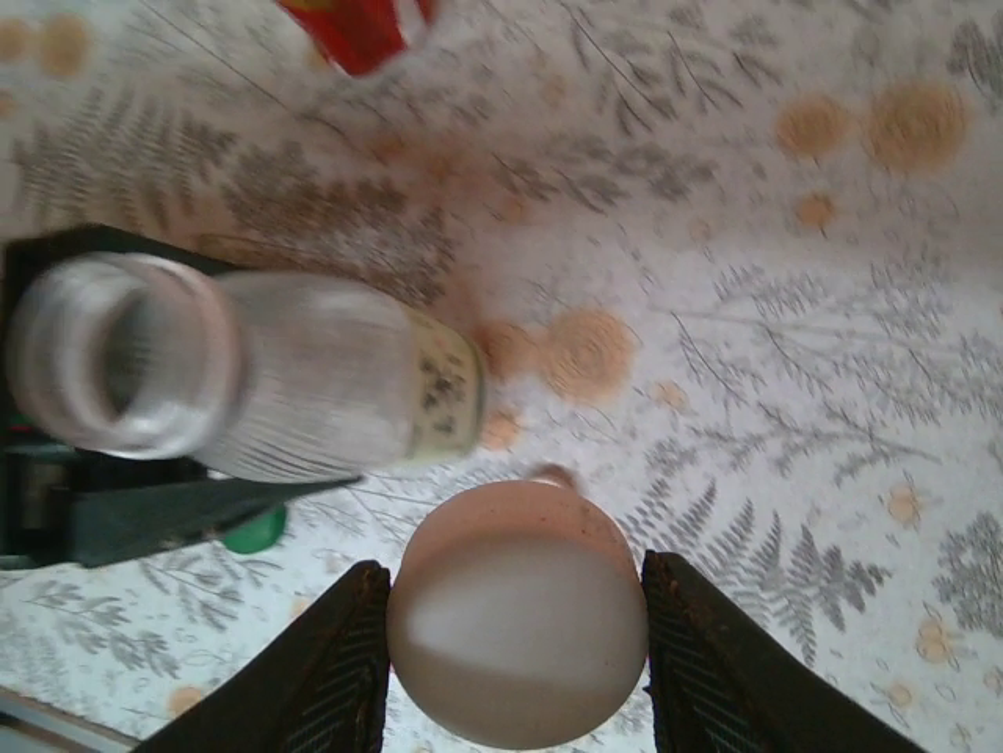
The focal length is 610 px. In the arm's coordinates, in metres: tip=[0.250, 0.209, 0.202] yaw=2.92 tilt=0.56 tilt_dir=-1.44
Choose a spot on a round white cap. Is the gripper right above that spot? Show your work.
Round white cap: pixel (517, 603)
Going straight down, the gripper lands at: (516, 586)
Error right in the picture ≈ 0.002 m
Error up in the picture ≈ -0.001 m
Picture right, in the arm's axes = (cos(yaw), sin(yaw)) = (cos(2.92), sin(2.92)) = (-0.976, 0.220)
Picture up, in the arm's axes = (-sin(yaw), cos(yaw)) = (-0.220, -0.976)
Move = error right · picture right + error up · picture up = 0.002 · (-0.976, 0.220) + (-0.001) · (-0.220, -0.976) = (-0.002, 0.001) m
Goal = tip + move = (0.250, 0.209) + (-0.002, 0.001) = (0.248, 0.210) m
Length of the move = √((-0.002)² + 0.001²) = 0.002 m
Lined up (within 0.02 m)? 0.002 < 0.02, so yes
